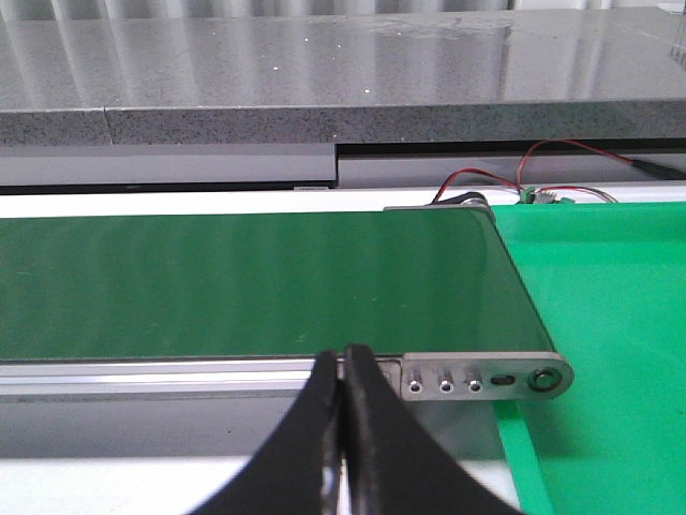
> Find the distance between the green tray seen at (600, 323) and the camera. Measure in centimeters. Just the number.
37.0
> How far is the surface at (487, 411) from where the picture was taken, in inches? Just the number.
11.9
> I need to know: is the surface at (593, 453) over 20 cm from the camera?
Yes
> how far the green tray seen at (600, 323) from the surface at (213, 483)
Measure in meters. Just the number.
0.273
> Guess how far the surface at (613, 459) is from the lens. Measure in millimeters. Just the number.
279
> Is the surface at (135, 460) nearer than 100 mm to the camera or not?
No
